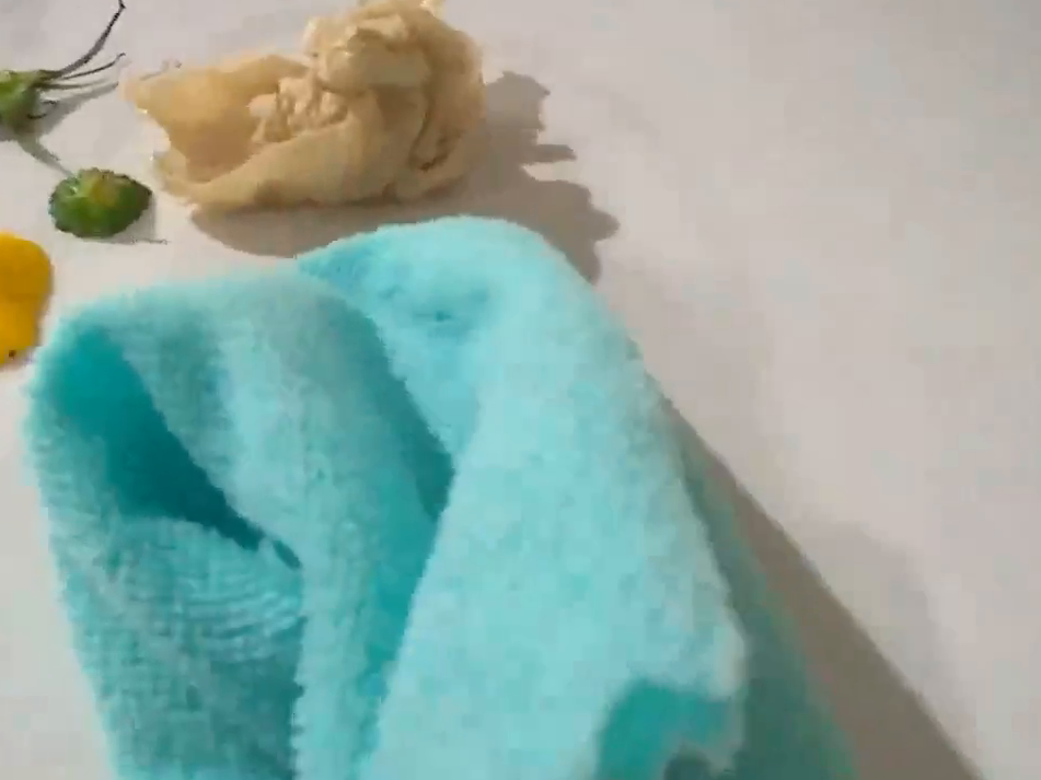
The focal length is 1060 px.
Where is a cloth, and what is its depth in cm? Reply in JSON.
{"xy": [366, 511], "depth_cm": 11.6}
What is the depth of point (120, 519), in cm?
12.7
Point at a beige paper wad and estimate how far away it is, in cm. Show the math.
Pixel: (322, 120)
Edge pixels: (164, 185), (482, 61)
Apparent size = sqrt((482 - 164)^2 + (185 - 61)^2) = 341 px
True size ≈ 6.7 cm
Depth = focal length * true size / apparent size = 1060 * 6.7 / 341 = 20.8 cm
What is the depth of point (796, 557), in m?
0.15
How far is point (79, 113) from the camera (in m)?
0.24
